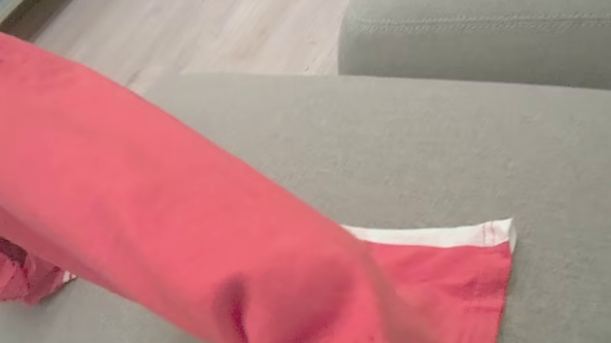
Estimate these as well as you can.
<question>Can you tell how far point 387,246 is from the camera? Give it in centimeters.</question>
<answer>35.7 cm.</answer>
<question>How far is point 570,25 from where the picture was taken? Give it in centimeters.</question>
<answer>52.2 cm.</answer>
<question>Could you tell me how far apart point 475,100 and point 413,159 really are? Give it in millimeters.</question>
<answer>86 mm.</answer>
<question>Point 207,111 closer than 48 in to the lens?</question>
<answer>Yes.</answer>
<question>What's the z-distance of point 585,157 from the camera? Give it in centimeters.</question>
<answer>36.2 cm.</answer>
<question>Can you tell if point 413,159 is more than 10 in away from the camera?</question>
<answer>Yes.</answer>
